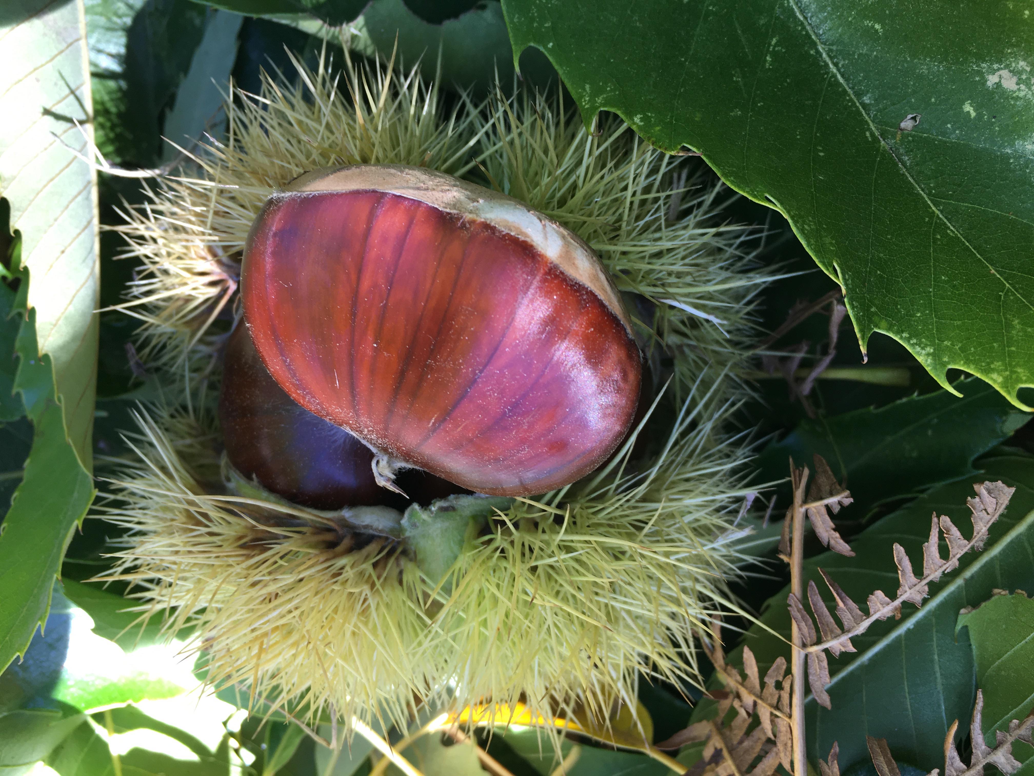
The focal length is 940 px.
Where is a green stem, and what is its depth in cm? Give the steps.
Location: (849, 375)
Edge pixels: (748, 375), (911, 375)
Apparent span = 911 - 748 = 163 px
True span ≈ 2.1 cm
Distance from the camera = focal length * true span / apparent span = 940 * 2.1 / 163 = 12.1 cm
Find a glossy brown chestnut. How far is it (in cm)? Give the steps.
Location: (443, 327)
Edge pixels: (253, 228), (629, 423)
Apparent span = sqrt((629 - 253)^2 + (423 - 228)^2) = 424 px
True span ≈ 3.5 cm
Distance from the camera = focal length * true span / apparent span = 940 * 3.5 / 424 = 7.8 cm
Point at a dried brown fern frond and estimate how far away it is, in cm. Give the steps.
Location: (880, 600)
Edge pixels: (805, 652), (1014, 488)
Apparent span = sqrt((1014 - 805)^2 + (652 - 488)^2) = 266 px
True span ≈ 2.7 cm
Distance from the camera = focal length * true span / apparent span = 940 * 2.7 / 266 = 9.5 cm
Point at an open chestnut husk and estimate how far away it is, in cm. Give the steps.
Location: (483, 571)
Edge pixels: (436, 706), (441, 106)
Apparent span = sqrt((441 - 436)^2 + (706 - 106)^2) = 600 px
True span ≈ 6.2 cm
Distance from the camera = focal length * true span / apparent span = 940 * 6.2 / 600 = 9.7 cm
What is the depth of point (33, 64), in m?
0.100
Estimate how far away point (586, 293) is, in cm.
7.9
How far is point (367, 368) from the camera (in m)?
0.080
